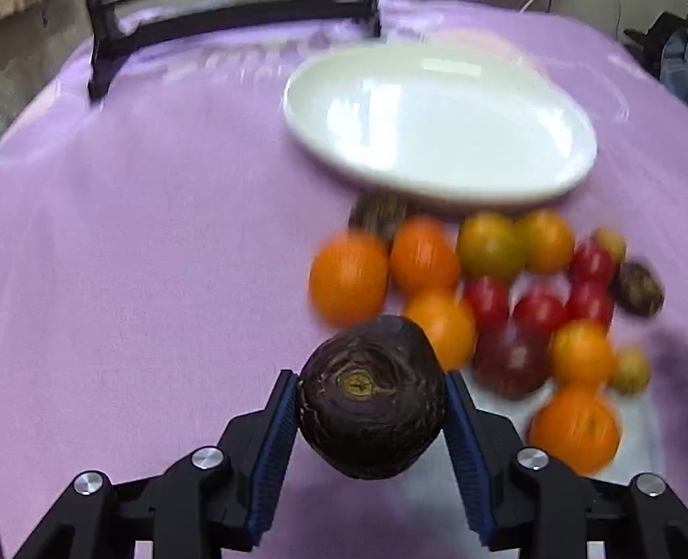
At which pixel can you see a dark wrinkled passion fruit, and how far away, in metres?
(372,376), 0.106 metres

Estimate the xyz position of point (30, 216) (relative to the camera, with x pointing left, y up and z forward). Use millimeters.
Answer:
(258, 51, 260)

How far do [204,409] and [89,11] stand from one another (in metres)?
0.479

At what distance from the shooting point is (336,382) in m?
0.107

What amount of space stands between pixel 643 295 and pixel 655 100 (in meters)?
0.384

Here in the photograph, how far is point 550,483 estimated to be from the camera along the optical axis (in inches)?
2.47

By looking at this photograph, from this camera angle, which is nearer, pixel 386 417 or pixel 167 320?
pixel 386 417

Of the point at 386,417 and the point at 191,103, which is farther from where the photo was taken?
the point at 191,103

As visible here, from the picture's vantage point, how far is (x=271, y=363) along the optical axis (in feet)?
0.649

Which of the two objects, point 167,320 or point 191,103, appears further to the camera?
point 191,103

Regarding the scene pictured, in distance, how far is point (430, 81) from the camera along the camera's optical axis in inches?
14.23

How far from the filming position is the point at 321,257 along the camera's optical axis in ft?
0.624

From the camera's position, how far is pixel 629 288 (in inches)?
7.92

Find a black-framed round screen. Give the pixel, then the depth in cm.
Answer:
[236,10], 41.1 cm

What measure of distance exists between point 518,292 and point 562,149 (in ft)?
0.518

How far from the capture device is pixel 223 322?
0.211 meters

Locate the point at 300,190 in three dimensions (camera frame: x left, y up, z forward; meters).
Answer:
(0.030, 0.061, 0.273)

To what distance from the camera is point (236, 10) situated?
0.411 m

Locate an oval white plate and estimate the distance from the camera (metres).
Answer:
[441,130], 0.313 metres
